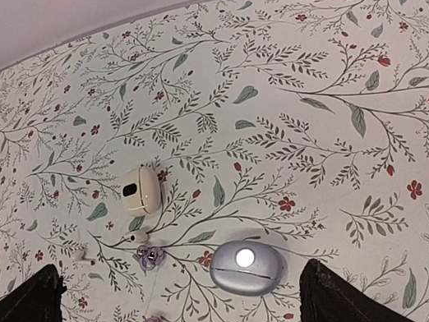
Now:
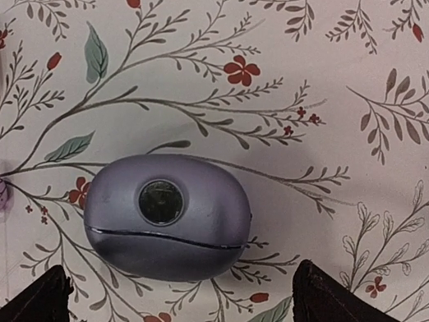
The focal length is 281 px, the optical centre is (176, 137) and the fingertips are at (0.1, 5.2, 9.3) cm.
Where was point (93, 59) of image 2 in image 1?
[217, 195]
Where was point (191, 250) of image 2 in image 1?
[256, 279]
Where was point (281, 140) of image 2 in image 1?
[303, 236]
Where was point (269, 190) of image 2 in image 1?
[296, 260]
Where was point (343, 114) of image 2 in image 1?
[336, 223]
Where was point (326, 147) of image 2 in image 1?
[326, 239]
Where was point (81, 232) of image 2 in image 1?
[203, 277]
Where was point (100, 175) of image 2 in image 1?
[220, 247]
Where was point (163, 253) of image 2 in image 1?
[244, 280]
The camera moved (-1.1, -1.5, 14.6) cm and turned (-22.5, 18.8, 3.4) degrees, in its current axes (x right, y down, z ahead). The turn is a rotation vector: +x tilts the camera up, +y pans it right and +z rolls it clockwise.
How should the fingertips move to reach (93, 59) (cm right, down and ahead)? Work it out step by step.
Same point in image 1: (217, 195)
Lens distortion: too large to triangulate
Depth ≈ 12.7 cm
Right of the camera ≈ -4.0 cm
Down from the camera ≈ -3.8 cm
Offset = (right, down, depth) − fingertips = (-4.0, -3.8, 12.7) − (0.1, 5.2, 9.3) = (-4.1, -9.0, 3.4) cm
Between the fingers? no
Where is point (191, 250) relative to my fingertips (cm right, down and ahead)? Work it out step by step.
Same point in image 1: (256, 279)
Lens distortion: too large to triangulate
Depth ≈ 8.9 cm
Right of the camera ≈ 0.5 cm
Down from the camera ≈ 3.8 cm
Offset = (right, down, depth) − fingertips = (0.5, 3.8, 8.9) − (0.1, 5.2, 9.3) = (0.4, -1.4, -0.4) cm
Between the fingers? maybe
